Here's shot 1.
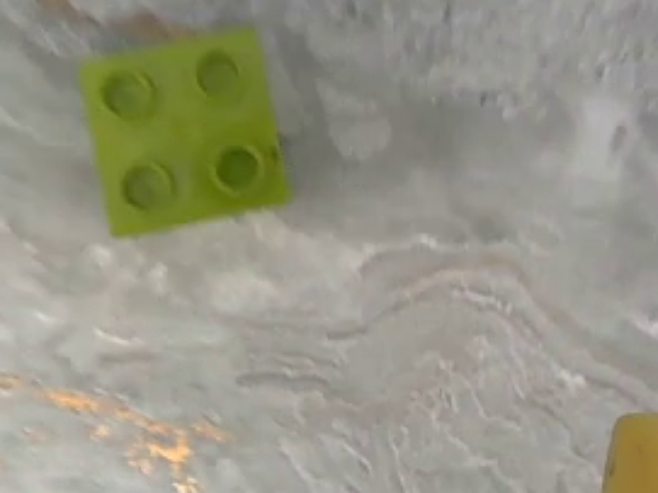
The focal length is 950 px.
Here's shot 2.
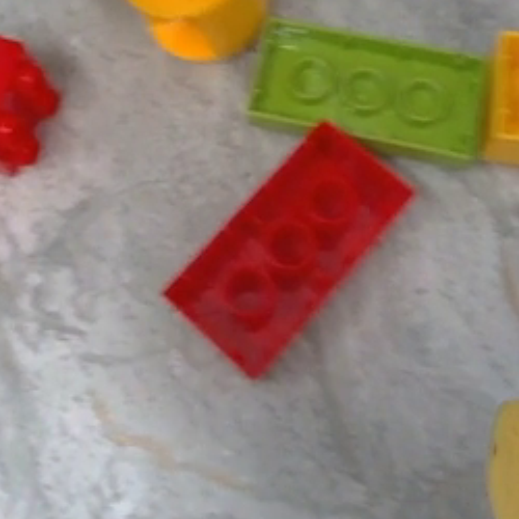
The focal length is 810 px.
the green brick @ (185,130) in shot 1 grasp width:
32 mm.
